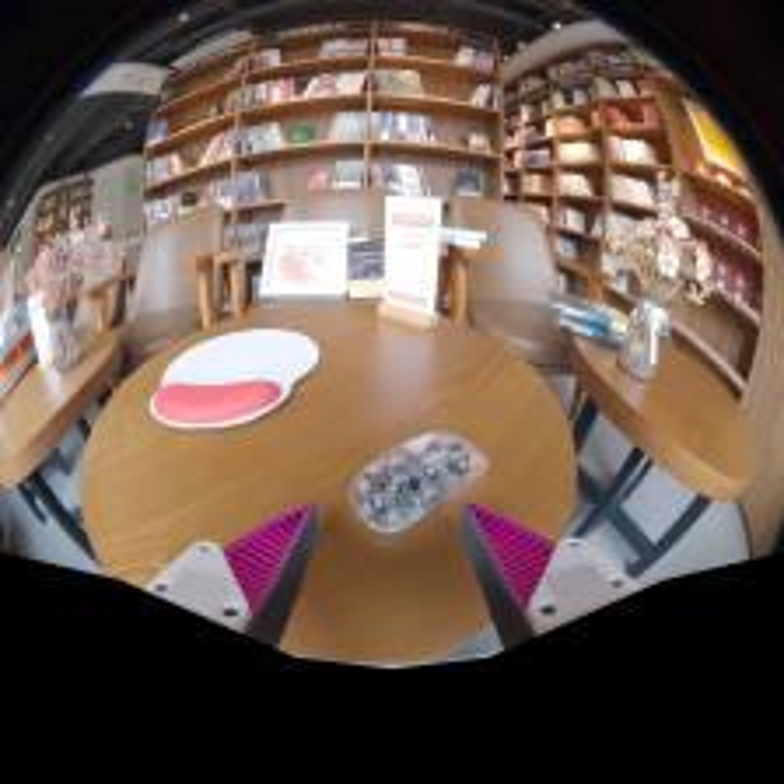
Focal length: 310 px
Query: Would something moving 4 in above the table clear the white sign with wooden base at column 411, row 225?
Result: no
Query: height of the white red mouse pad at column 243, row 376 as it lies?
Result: approx. 0.8 in
